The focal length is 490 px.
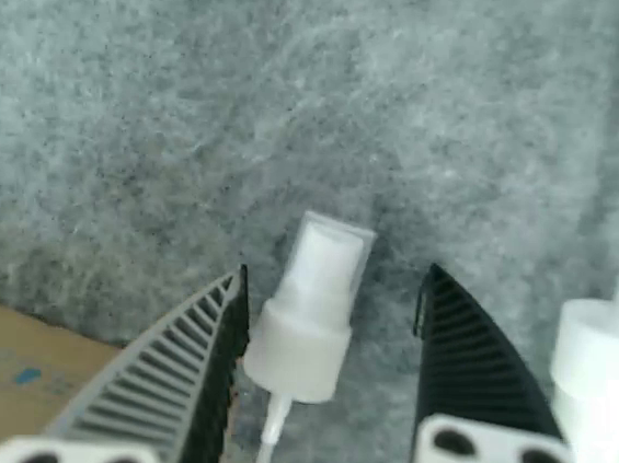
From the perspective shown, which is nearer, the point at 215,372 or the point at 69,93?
the point at 215,372

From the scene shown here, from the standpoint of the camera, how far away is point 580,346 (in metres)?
0.125

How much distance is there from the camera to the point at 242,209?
147mm

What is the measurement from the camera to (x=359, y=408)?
15.4 cm

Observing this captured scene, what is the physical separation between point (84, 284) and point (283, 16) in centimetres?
10.4

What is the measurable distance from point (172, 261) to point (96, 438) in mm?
80

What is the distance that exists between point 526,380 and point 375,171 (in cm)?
6.7

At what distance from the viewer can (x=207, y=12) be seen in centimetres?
13.6

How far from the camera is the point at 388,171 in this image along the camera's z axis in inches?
5.43

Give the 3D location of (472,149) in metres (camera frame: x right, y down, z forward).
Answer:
(0.044, -0.022, 0.133)

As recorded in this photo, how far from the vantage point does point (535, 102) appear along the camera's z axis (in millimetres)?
129

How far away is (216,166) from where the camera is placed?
0.145 meters

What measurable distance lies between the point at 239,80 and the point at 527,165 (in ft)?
0.267

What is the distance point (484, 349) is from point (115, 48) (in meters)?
0.126

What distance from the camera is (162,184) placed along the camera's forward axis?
0.149 metres

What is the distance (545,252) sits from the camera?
0.447 feet

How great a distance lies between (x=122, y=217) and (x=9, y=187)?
3.9 cm

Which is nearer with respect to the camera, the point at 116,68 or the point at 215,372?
the point at 215,372

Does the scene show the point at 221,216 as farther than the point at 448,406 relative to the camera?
Yes

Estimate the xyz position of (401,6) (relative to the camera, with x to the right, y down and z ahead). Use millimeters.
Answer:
(24, -58, 129)

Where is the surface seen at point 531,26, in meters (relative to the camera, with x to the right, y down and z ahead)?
(0.055, -0.051, 0.125)
